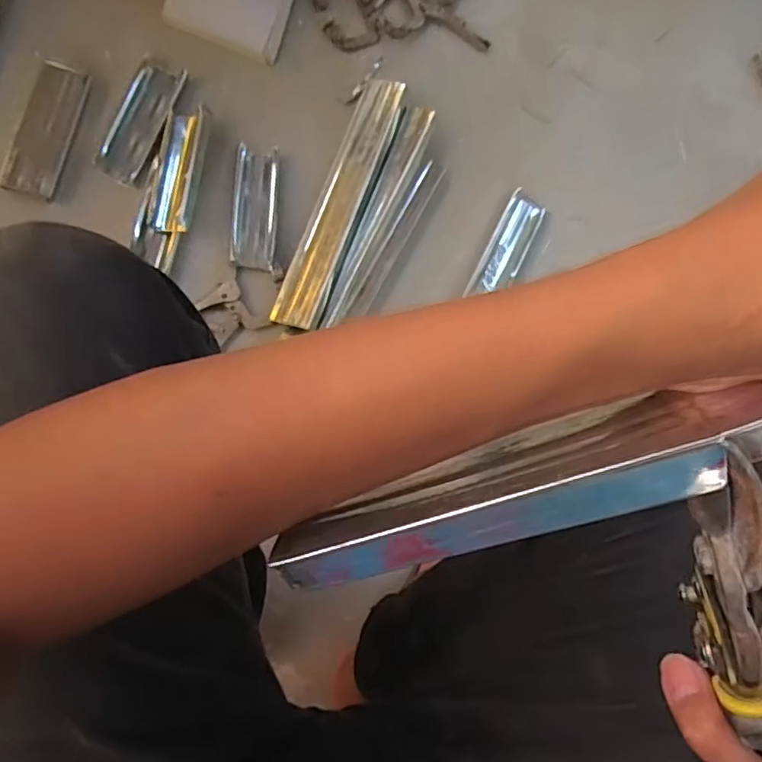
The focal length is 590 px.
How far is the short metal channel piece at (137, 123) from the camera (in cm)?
64.5
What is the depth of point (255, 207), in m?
0.656
